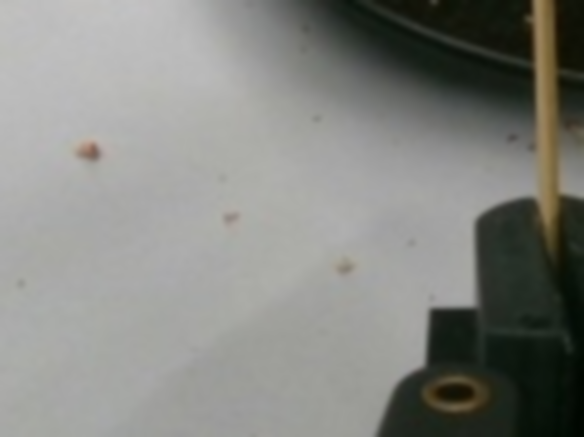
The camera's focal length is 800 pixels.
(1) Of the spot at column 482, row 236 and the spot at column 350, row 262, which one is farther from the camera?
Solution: the spot at column 350, row 262
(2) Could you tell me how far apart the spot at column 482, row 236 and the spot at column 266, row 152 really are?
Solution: 7.6cm
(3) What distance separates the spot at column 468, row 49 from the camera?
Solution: 14.1cm
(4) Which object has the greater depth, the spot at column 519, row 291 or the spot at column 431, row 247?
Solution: the spot at column 431, row 247
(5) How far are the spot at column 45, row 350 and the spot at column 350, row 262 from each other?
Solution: 5.3cm
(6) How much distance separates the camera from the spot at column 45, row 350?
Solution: 14.4cm
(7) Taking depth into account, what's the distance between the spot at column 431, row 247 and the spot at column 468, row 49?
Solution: 3.7cm
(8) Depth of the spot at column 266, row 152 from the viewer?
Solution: 16.2cm
